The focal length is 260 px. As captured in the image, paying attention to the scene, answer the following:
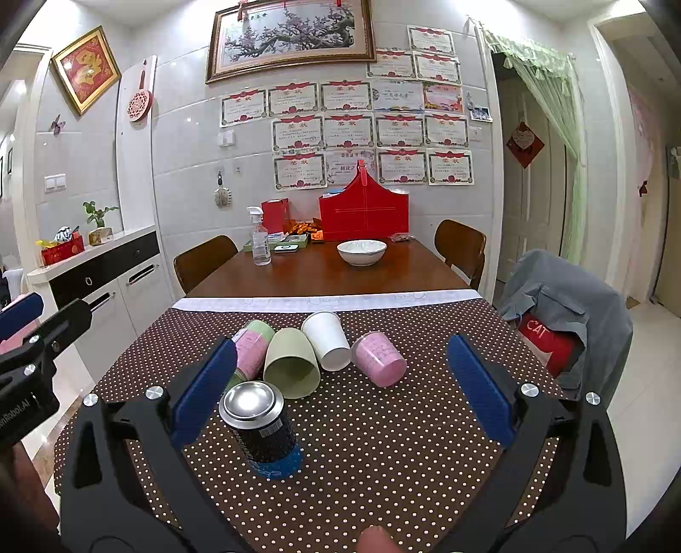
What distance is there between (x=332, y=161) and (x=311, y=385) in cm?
118.0

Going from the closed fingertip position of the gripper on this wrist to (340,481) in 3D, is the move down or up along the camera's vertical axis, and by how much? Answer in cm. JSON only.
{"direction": "down", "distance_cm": 20.2}

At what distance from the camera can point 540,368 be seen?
1.065 ft

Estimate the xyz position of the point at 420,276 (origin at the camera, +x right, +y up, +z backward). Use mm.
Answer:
(229, -41, -747)

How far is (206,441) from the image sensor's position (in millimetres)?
252

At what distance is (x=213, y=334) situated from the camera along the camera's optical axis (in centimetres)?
50.2

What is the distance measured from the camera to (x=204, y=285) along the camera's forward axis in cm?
77.4

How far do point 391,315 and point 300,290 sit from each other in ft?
0.89

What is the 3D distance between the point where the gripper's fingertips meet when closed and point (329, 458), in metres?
0.23

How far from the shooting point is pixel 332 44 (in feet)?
3.49

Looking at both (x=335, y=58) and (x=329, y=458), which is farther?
(x=335, y=58)

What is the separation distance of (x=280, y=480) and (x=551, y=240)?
2355 mm

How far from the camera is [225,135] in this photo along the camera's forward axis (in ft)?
4.05

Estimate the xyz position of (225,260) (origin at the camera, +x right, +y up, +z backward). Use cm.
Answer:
(-53.0, 1.1, -111.4)

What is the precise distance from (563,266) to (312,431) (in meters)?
0.73

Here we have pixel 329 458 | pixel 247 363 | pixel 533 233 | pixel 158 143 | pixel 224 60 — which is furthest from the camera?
pixel 533 233

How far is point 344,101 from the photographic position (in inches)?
46.87

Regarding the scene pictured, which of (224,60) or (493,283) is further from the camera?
(493,283)

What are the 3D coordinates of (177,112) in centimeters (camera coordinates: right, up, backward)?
(-99.4, 90.5, -116.7)

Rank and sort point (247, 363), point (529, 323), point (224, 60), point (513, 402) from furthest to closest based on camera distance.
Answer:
1. point (224, 60)
2. point (529, 323)
3. point (247, 363)
4. point (513, 402)

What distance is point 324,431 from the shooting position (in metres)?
0.28

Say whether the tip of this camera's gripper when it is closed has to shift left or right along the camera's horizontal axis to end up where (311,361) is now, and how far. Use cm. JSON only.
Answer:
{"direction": "left", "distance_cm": 4.2}

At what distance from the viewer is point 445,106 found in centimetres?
118.6

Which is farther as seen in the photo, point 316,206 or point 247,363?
point 316,206

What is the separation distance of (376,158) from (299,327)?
105.5cm

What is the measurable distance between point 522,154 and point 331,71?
1.75m

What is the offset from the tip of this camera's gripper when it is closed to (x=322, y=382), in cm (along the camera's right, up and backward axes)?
(-3.1, -14.8, -24.6)
